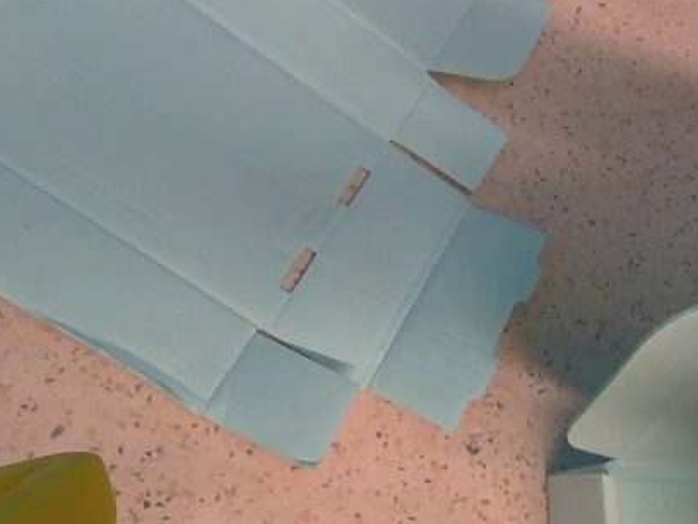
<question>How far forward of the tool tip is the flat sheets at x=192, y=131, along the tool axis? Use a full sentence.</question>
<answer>Along the gripper's pointing direction, the flat sheets at x=192, y=131 lie ahead of the fingertips by 18.8 cm.</answer>
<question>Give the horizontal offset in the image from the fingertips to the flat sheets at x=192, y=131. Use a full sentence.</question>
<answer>Relative to the jaws, the side-to-side position of the flat sheets at x=192, y=131 is 10.0 cm left.</answer>
